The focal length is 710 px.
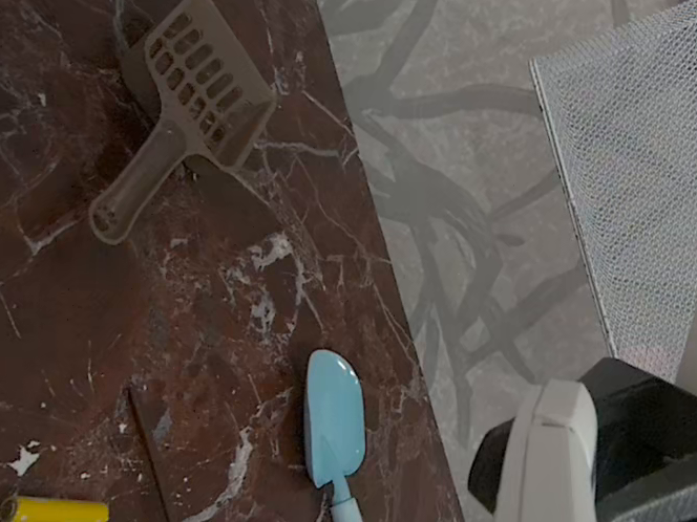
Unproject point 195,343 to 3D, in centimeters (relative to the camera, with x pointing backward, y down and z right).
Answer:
(-45.5, 4.4, -8.0)

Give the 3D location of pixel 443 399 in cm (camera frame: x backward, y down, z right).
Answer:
(-76.4, 14.0, 10.7)

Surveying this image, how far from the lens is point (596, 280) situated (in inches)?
22.31

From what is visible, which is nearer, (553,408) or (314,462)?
(553,408)

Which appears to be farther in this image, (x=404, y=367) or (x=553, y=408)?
(x=404, y=367)

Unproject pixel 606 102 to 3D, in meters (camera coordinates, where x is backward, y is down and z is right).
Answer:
(-0.612, -0.137, 0.236)

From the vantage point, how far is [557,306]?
0.699 metres

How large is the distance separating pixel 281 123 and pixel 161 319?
21.6cm

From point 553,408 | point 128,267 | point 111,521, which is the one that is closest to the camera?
point 553,408

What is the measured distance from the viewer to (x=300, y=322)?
0.551 metres

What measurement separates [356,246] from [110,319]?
0.926ft

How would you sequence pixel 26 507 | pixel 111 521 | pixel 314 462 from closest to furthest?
1. pixel 26 507
2. pixel 111 521
3. pixel 314 462

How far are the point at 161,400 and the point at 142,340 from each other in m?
0.032

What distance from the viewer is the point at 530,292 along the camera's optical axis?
711 mm

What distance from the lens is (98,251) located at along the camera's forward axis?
41.5 centimetres

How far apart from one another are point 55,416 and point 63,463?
2.0cm

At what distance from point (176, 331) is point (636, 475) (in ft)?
0.966

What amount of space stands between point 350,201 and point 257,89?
15.7 cm

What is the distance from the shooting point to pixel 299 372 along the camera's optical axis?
534 mm

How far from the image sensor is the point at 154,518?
0.400m

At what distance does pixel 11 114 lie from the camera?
394mm

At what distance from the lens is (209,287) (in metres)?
0.479

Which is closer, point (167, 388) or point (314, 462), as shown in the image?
point (167, 388)
